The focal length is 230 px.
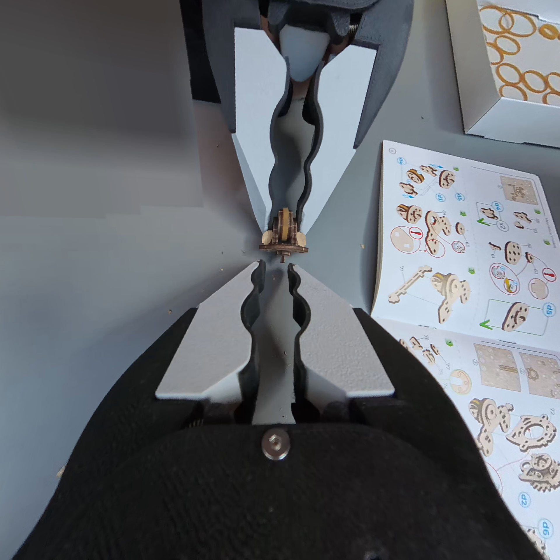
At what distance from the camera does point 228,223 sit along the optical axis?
0.561 feet

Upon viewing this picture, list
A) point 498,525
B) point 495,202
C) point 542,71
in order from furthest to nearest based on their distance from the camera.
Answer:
point 542,71 → point 495,202 → point 498,525

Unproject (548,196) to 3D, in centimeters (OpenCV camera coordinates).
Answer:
(23.3, -7.3, 20.4)

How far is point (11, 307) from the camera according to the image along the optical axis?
14.3cm

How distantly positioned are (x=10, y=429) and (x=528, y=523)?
0.985 feet

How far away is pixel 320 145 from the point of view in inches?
5.04

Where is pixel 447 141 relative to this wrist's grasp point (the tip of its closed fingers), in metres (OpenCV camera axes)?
(0.151, -0.110, 0.056)

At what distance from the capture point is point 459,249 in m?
0.171

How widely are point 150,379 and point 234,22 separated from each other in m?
0.149

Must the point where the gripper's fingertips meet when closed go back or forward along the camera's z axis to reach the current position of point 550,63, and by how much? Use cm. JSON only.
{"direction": "forward", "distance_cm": 9.4}

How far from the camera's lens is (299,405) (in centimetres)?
14.5

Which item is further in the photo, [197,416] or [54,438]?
[54,438]

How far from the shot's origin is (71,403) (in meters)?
0.134

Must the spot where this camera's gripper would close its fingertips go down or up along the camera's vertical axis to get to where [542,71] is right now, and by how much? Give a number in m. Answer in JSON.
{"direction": "up", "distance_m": 0.202}

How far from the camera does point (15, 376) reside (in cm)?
13.4

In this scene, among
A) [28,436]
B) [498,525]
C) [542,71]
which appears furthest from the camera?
[542,71]

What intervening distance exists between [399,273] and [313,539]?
153 millimetres

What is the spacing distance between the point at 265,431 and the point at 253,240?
13.4cm

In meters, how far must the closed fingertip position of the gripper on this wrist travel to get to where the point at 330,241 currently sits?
0.048

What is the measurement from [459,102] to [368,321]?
0.266 meters

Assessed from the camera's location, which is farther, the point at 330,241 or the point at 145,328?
the point at 330,241

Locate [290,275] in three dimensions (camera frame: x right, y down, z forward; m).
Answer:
(0.005, -0.002, 0.125)

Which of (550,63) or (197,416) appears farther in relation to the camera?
(550,63)

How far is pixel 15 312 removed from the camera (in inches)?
5.61

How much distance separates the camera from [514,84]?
0.769 ft

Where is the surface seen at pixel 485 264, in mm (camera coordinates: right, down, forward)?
(148, -11, 169)
